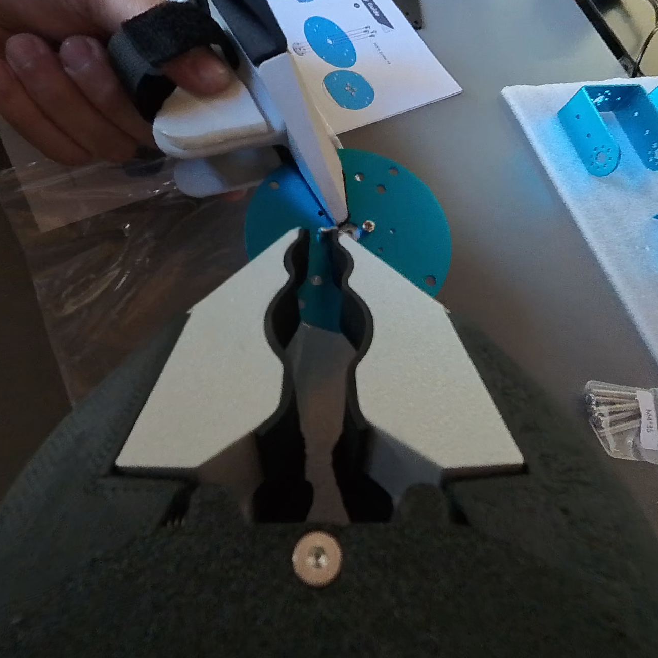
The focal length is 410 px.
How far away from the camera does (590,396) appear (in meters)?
0.23

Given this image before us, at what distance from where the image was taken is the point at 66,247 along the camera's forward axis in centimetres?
18.9

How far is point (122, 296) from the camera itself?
0.621ft

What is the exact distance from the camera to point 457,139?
0.27 metres

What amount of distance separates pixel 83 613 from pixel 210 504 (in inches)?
0.68

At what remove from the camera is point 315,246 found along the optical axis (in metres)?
0.15

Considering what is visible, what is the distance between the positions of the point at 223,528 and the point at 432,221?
0.444 ft

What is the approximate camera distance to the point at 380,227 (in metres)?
0.15

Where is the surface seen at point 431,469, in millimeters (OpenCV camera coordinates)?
(16, 21, 67)

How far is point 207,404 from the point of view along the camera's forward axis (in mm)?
76

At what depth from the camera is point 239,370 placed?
0.08 meters

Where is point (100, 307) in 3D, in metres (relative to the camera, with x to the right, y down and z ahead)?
(-0.105, -0.011, 0.186)

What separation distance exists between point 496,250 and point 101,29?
22.6cm

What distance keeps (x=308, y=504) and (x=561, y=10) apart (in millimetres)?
457

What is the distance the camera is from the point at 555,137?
281 millimetres

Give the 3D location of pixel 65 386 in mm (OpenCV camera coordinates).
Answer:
(-111, 23, 175)
